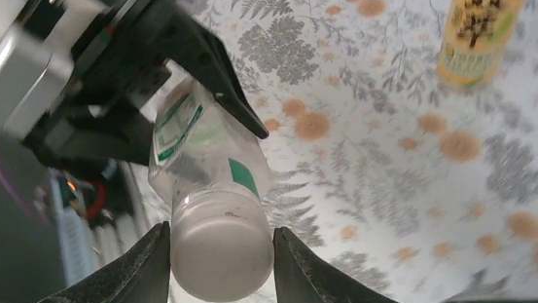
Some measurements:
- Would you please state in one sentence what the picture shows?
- The picture shows a dark gripper grasping a pale, capped container over a surface patterned with leaves and orange spots.
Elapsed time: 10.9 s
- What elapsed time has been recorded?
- The recorded elapsed time is 10.9 s.
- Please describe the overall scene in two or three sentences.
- A dark gripper holds a pale container with a round, whitish cap and green markings above a light surface decorated with grey leaves and orange spots. A yellowish container stands near the top right of the view. The area on the left is dark and blurred, with some indistinct objects in the background.
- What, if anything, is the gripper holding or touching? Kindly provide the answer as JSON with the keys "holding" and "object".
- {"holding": true, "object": "pale container with a round whitish cap and green markings"}
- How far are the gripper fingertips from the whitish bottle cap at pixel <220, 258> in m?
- 0.013m
